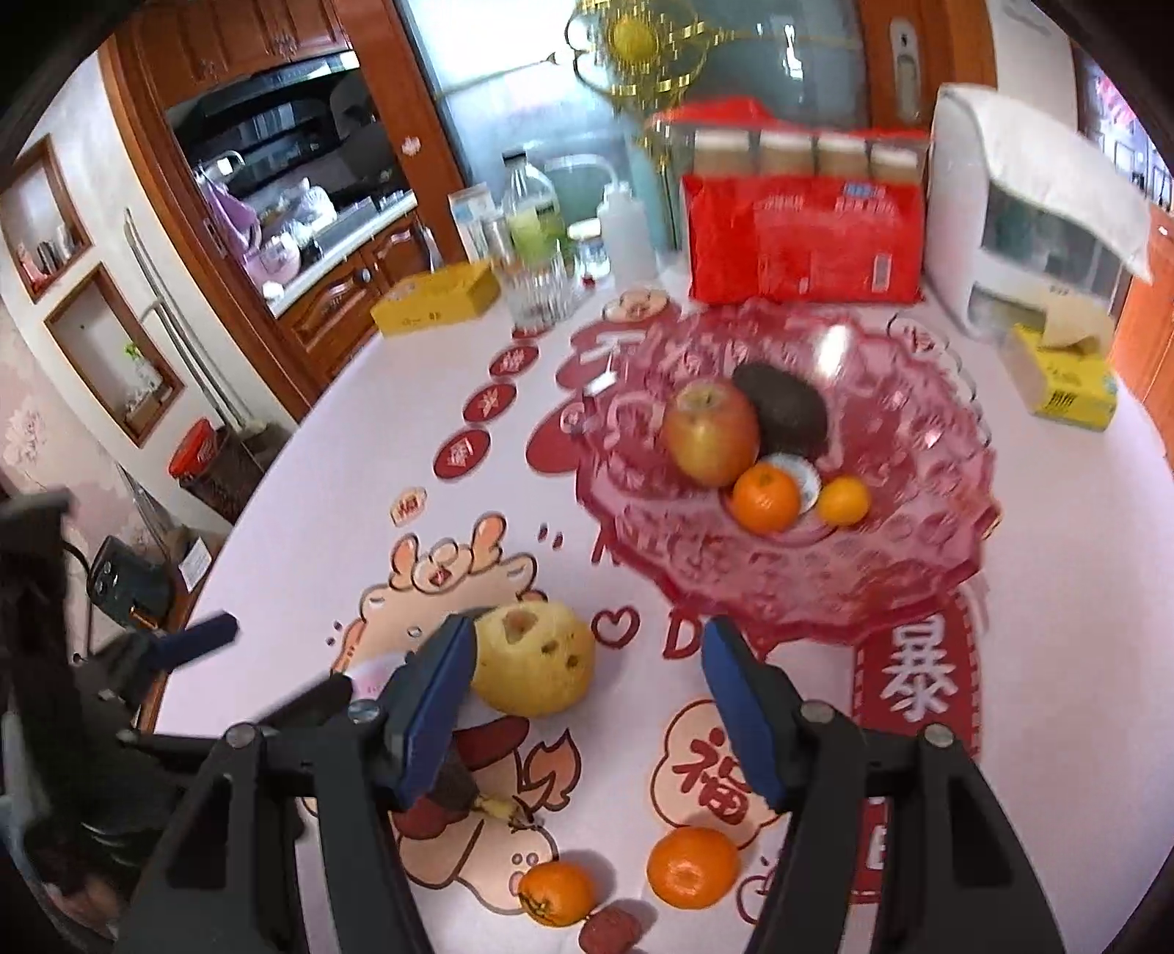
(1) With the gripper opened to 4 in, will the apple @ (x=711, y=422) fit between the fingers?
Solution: yep
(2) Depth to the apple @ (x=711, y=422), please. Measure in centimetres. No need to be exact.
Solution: 26 cm
